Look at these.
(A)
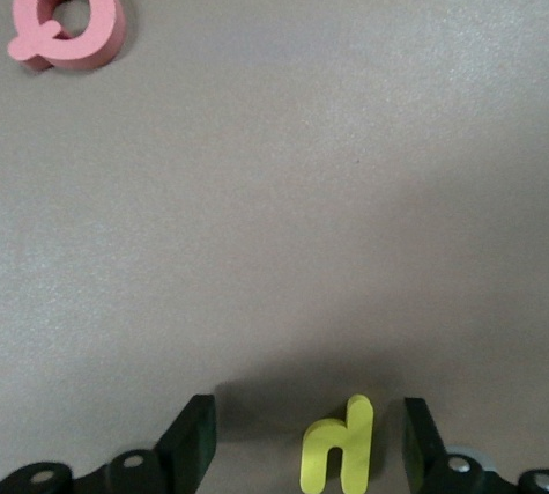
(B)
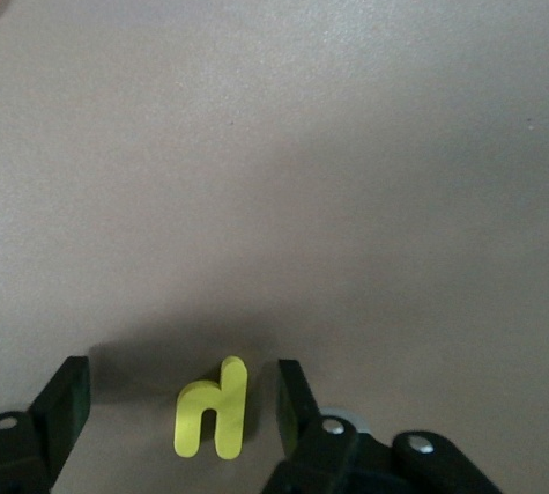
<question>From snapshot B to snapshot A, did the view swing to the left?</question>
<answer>Yes.</answer>
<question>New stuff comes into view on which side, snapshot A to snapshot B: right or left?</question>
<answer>Right.</answer>
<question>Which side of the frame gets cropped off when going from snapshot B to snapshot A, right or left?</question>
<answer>Right.</answer>
